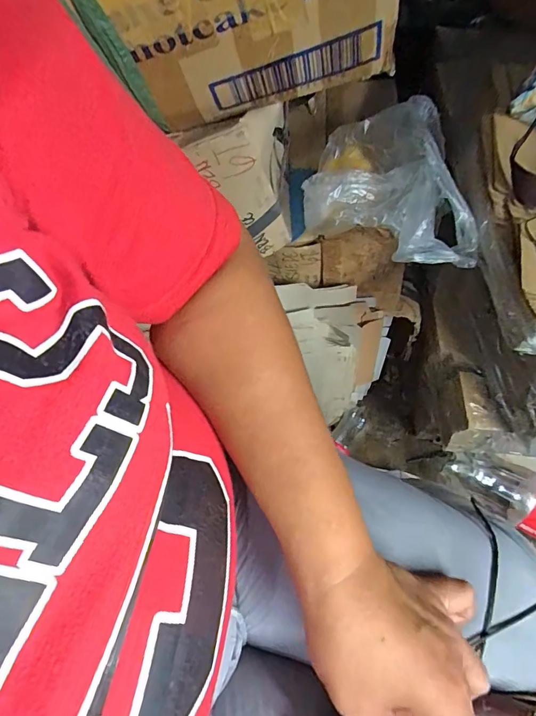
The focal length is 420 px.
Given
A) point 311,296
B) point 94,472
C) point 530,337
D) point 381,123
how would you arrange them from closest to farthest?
point 94,472
point 530,337
point 381,123
point 311,296

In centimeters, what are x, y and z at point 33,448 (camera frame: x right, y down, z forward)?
(-6.7, 2.6, 12.2)

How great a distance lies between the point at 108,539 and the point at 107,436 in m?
0.032

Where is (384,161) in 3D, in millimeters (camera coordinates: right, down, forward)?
(134, -226, 488)

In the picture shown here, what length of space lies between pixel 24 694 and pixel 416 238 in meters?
0.406

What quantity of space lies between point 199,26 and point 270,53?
0.215ft

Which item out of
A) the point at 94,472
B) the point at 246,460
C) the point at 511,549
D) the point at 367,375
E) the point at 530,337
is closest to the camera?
the point at 94,472

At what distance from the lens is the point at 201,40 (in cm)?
35.0

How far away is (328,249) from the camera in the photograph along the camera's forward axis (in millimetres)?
536

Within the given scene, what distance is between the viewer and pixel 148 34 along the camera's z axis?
33.5cm

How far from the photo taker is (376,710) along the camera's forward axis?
206 millimetres

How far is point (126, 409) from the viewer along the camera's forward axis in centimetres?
14.8

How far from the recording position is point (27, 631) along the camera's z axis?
0.119 m

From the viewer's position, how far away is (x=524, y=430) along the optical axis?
52.9cm

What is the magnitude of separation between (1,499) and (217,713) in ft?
0.761

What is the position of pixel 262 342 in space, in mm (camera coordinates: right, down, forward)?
(-3, -9, 237)

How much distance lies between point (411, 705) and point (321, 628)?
0.053 meters

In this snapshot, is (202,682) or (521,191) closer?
(202,682)

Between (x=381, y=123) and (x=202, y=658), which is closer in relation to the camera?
(x=202, y=658)

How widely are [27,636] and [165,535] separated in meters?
0.071

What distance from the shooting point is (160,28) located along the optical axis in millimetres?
333

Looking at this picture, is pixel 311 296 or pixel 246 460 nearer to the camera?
pixel 246 460

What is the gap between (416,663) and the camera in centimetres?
20.4
